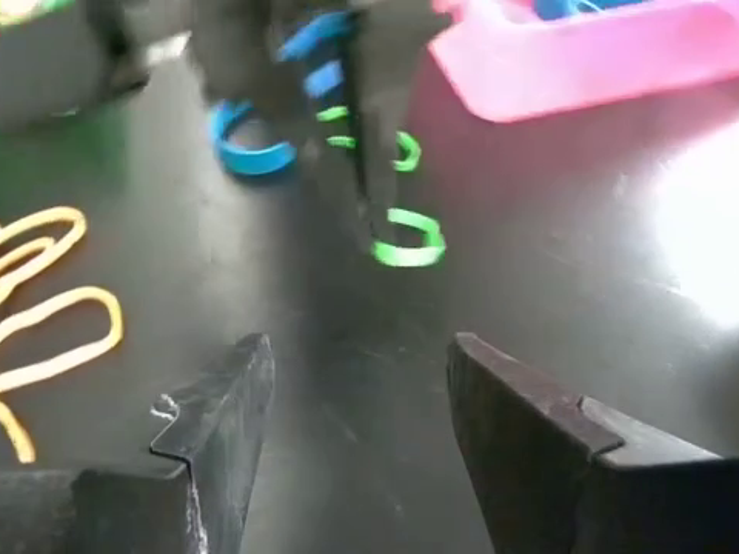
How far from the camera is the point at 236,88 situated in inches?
5.30

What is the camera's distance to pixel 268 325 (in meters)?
0.23

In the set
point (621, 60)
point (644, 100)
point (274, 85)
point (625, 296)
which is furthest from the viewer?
point (644, 100)

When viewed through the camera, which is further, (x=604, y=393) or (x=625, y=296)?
(x=625, y=296)

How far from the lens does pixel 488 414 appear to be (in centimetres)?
8.7

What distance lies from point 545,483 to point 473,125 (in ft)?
0.86

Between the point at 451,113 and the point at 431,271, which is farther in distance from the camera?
the point at 451,113

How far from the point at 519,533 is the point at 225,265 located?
0.19 m

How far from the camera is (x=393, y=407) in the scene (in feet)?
0.70

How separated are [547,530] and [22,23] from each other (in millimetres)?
153

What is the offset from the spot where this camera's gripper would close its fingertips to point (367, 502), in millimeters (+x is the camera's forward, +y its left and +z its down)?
(83, 1, 68)

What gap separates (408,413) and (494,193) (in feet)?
0.43

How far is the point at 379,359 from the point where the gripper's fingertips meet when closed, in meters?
0.12

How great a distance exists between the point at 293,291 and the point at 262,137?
0.10 meters

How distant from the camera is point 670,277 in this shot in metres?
0.26

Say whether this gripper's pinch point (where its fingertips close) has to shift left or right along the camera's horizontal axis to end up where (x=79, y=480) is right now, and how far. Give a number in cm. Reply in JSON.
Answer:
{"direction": "left", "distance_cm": 2.0}

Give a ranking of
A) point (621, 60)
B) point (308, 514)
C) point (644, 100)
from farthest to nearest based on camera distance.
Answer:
point (644, 100) > point (621, 60) > point (308, 514)

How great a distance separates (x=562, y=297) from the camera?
9.67 inches

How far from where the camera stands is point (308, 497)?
0.628 feet

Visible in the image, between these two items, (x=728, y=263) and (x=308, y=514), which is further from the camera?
(x=728, y=263)

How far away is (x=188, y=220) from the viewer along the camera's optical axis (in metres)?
0.26

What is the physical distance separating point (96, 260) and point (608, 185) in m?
0.27

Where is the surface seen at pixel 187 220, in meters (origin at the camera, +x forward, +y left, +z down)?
(0.255, 0.096, -0.030)

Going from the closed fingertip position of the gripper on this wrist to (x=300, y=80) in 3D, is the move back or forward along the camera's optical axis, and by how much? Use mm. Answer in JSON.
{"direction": "forward", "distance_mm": 31}

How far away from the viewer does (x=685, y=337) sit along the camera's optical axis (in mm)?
239

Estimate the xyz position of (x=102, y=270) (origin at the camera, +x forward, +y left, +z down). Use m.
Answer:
(0.237, 0.133, -0.003)

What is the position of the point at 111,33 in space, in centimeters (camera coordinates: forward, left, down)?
(13.1, 7.1, -6.7)
